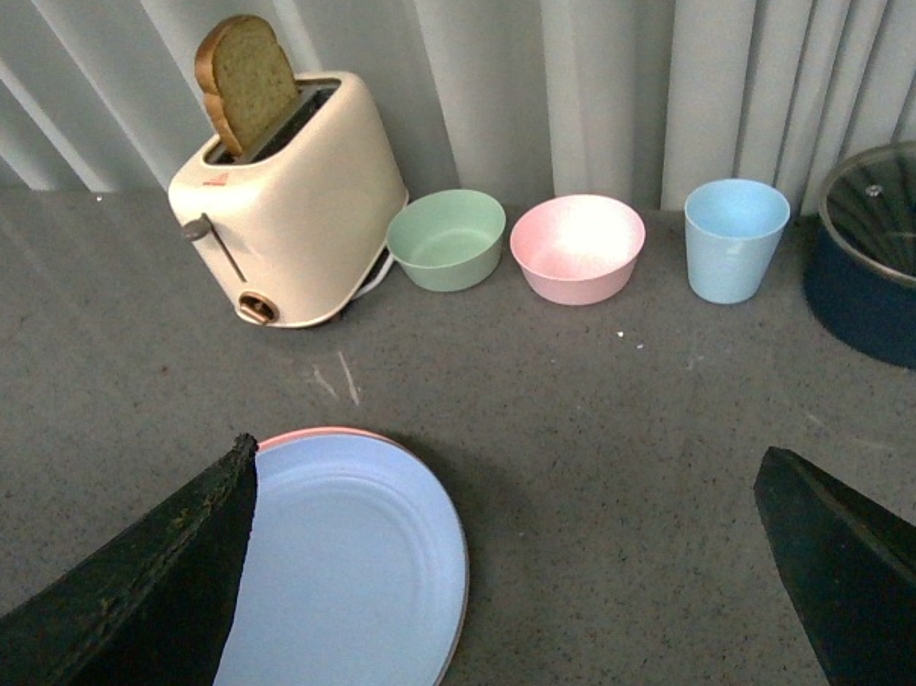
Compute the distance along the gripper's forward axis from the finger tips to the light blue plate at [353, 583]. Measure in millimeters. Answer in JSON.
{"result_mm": 181}
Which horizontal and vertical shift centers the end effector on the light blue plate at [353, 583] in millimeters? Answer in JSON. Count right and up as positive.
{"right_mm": -72, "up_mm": -270}
